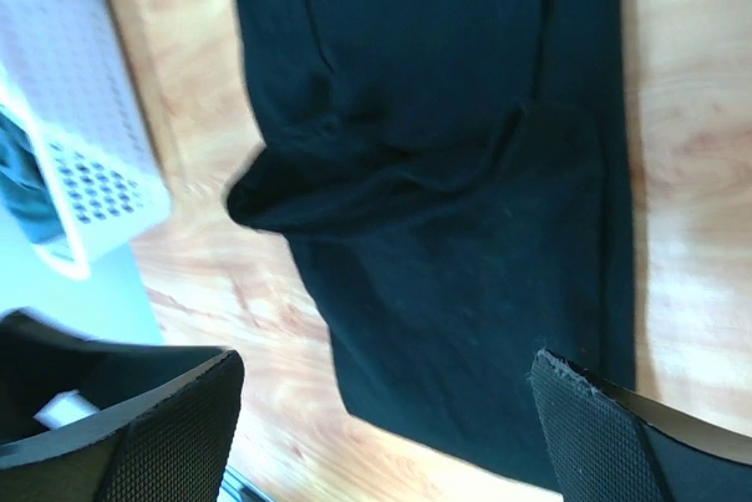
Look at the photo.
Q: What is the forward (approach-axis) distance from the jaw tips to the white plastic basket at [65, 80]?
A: Approx. 32.3 centimeters
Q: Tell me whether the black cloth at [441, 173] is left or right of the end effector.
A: Right
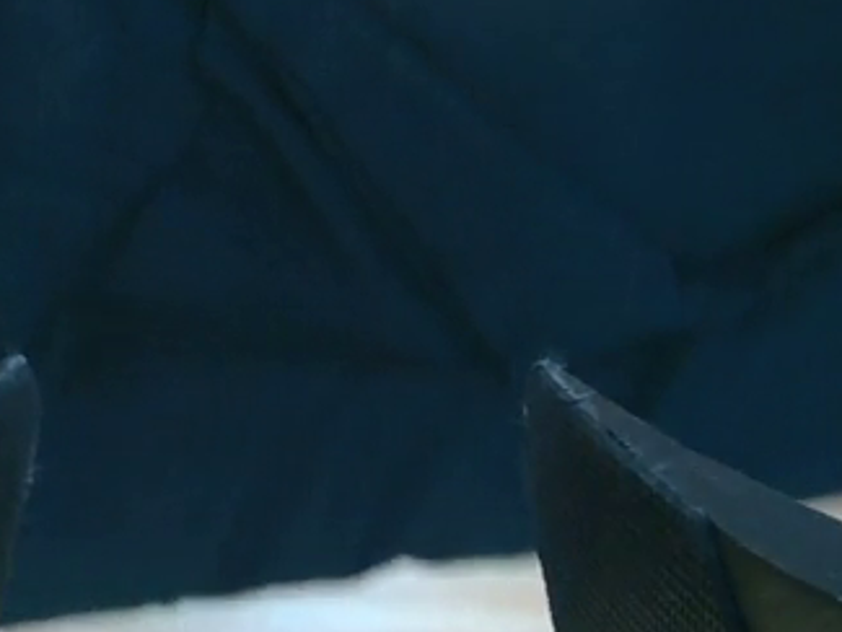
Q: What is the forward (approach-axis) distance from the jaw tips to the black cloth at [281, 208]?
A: Approx. 14.4 centimeters
